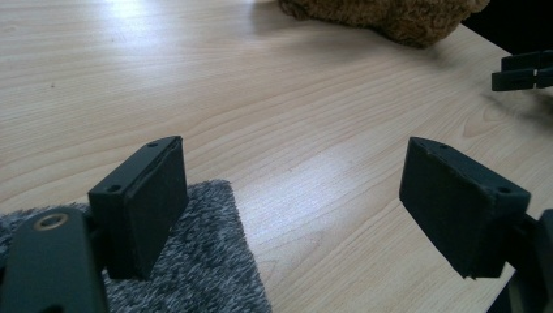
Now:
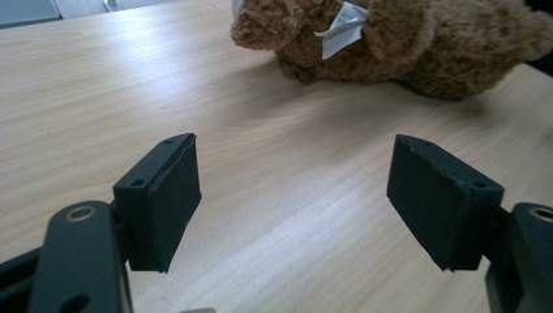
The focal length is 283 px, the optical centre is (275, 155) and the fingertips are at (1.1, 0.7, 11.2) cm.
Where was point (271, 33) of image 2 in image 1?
out of view
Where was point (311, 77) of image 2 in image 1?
[304, 14]
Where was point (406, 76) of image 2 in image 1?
[380, 22]
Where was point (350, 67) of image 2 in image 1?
[336, 6]
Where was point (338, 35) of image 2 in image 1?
out of view
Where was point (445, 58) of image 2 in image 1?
[410, 2]
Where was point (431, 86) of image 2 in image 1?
[399, 30]
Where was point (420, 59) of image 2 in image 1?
[392, 4]
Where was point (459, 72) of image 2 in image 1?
[420, 15]
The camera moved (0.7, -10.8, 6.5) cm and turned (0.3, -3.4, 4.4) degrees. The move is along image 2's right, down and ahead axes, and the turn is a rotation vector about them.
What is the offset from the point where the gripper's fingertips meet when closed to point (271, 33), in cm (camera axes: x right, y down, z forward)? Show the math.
In image 1: out of view, so can't triangulate
Depth by eye ≈ 23.6 cm
Right of the camera = (x − centre x) × depth ÷ focal length = (271 − 275) × 23.6 ÷ 283 = -0.3 cm
Down from the camera = (y − centre y) × depth ÷ focal length = (33 − 155) × 23.6 ÷ 283 = -10.2 cm
Offset = (right, down, depth) − fingertips = (-0.3, -10.2, 23.6) − (1.1, 0.7, 11.2) = (-1.4, -10.9, 12.4) cm
Between the fingers? no
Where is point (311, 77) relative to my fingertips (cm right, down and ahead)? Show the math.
In image 1: (304, 14)
Lens distortion: small
With the camera's turn undone = (304, 14) rotated by (-0.3, 3.4, -4.4) degrees = (310, 12)
Disparity in y = 12 − 77 = -65 px
Pixels from centre = 12 − 155 = -143 px
Depth = (focal length × move down − pixels from centre × move ahead) ÷ disparity = (283 × (-10.8) − (-143) × 6.5) ÷ (-65) = (-3056.4 − (-929.5)) ÷ (-65) = -2126.9 ÷ (-65) = 32.7 cm
Right of the camera = (x − centre x) × depth ÷ focal length = (311 − 275) × 32.7 ÷ 283 = 4.2 cm
Down from the camera = (y − centre y) × depth ÷ focal length = (77 − 155) × 32.7 ÷ 283 = -9.0 cm
Offset = (right, down, depth) − fingertips = (4.2, -9.0, 32.7) − (1.1, 0.7, 11.2) = (3.1, -9.7, 21.5) cm
Between the fingers? no
